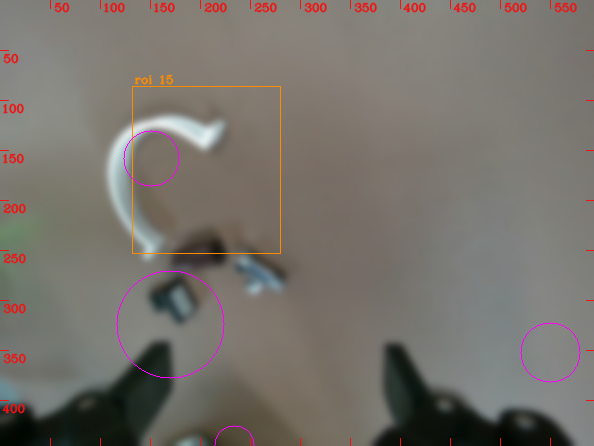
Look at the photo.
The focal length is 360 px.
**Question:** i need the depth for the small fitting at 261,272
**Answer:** 40.4 cm

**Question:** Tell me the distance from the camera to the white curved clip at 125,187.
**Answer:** 42.0 cm

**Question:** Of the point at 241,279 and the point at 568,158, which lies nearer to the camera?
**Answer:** the point at 568,158

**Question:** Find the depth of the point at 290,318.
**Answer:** 44.3 cm

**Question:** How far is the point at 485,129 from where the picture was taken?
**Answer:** 29.6 cm

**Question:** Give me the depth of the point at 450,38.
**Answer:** 27.6 cm

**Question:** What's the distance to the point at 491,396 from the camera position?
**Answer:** 40.7 cm

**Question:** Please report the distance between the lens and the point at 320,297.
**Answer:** 41.6 cm

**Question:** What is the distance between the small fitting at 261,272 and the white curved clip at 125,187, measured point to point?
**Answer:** 18.9 cm

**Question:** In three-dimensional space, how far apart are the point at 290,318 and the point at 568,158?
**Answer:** 32.3 cm

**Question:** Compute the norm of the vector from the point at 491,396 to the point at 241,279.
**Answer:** 31.9 cm

